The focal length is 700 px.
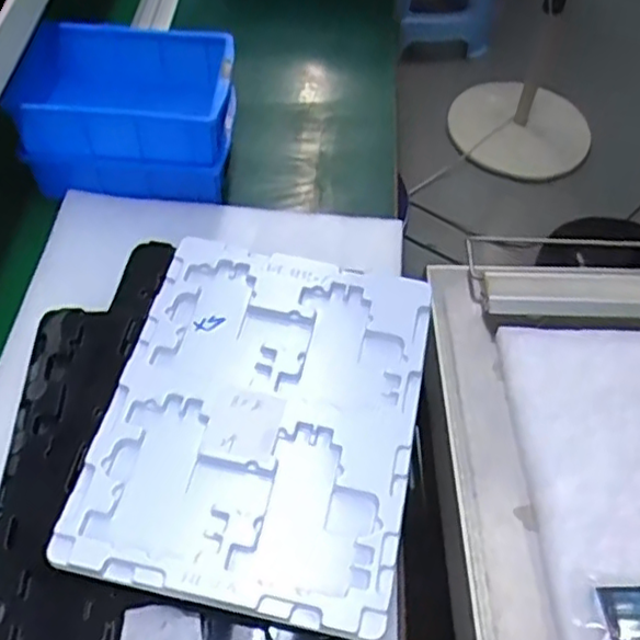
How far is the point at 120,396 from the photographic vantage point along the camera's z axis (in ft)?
1.69

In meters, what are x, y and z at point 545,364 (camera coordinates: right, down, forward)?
(0.207, 0.040, 0.650)

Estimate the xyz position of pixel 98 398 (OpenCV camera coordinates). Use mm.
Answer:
(-168, 59, 536)

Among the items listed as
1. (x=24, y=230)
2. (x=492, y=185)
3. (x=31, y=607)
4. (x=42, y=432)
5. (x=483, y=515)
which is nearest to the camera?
(x=31, y=607)

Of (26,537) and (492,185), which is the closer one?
(26,537)

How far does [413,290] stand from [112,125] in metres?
0.31

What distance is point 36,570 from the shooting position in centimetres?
47.1

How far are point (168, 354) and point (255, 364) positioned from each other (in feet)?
0.22

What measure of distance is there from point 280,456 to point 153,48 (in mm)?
432

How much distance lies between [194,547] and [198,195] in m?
0.35

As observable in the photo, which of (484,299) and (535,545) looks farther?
(484,299)

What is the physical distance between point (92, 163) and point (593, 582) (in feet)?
1.83

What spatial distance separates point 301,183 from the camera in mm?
748

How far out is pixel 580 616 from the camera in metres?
0.53

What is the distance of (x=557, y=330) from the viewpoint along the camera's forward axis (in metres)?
0.66

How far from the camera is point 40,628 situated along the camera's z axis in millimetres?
452

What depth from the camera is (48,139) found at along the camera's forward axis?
63.7 cm

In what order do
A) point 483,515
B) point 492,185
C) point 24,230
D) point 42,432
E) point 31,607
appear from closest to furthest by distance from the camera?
point 31,607
point 42,432
point 483,515
point 24,230
point 492,185

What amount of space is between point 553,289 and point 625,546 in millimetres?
234

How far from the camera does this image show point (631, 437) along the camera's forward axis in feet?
2.01

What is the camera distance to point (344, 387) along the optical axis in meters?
0.53

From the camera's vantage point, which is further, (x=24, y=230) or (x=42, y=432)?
(x=24, y=230)

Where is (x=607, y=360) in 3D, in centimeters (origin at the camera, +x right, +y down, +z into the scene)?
(26.6, 3.7, 65.4)
